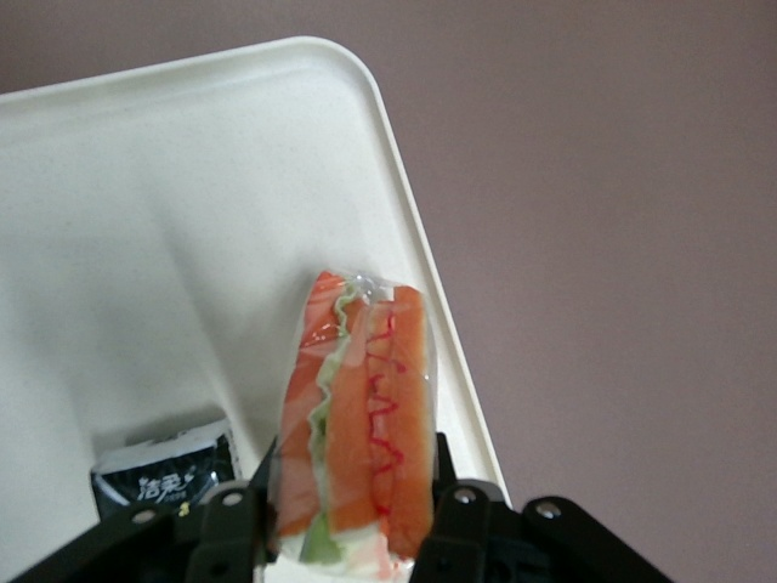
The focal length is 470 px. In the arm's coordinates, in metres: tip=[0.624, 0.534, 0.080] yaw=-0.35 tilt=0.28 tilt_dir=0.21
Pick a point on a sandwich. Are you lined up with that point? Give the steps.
Sandwich: pixel (358, 401)
Where the gripper would land: (364, 452)
Offset right in the image ≈ -0.005 m
Offset up in the image ≈ 0.023 m
Image right, in the arm's axes = (cos(yaw), sin(yaw)) = (cos(-0.35), sin(-0.35)) = (0.939, -0.343)
Image up, in the arm's axes = (-sin(yaw), cos(yaw)) = (0.343, 0.939)
Move = offset right × image right + offset up × image up = -0.005 × (0.939, -0.343) + 0.023 × (0.343, 0.939) = (0.003, 0.023) m
Target = tip + move = (0.624, 0.534) + (0.003, 0.023) = (0.627, 0.557) m
Length of the move = √(0.003² + 0.023²) = 0.023 m
Lined up (within 0.02 m)? 0.023 ≥ 0.02, so no
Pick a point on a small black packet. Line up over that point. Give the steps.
Small black packet: pixel (164, 480)
Where the gripper would land: (364, 452)
Offset right in the image ≈ -0.074 m
Offset up in the image ≈ -0.022 m
Image right, in the arm's axes = (cos(yaw), sin(yaw)) = (cos(-0.35), sin(-0.35)) = (0.939, -0.343)
Image up, in the arm's axes = (-sin(yaw), cos(yaw)) = (0.343, 0.939)
Move = offset right × image right + offset up × image up = -0.074 × (0.939, -0.343) + (-0.022) × (0.343, 0.939) = (-0.077, 0.005) m
Target = tip + move = (0.624, 0.534) + (-0.077, 0.005) = (0.547, 0.539) m
Length of the move = √((-0.077)² + 0.005²) = 0.077 m
Lined up before the move (within 0.02 m)? 0.077 ≥ 0.02, so no
